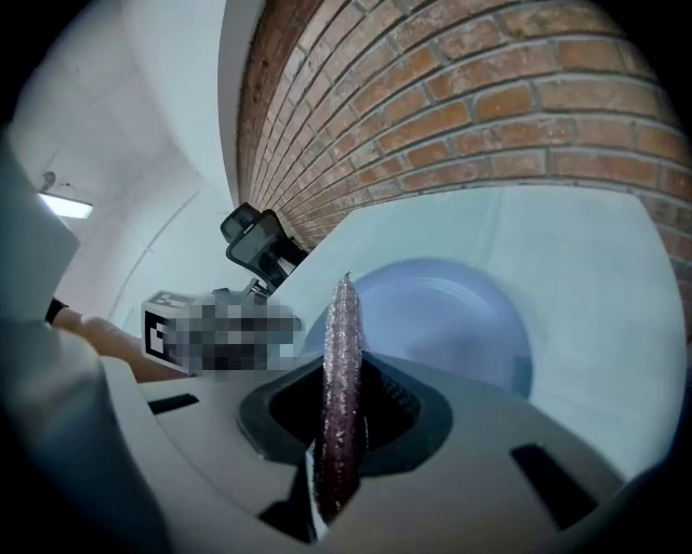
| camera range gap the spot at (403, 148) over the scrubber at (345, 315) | 0.228 metres |
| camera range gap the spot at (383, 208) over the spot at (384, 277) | 0.242 metres |
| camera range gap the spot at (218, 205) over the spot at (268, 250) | 0.875 metres |
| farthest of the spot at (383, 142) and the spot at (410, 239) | the spot at (383, 142) |
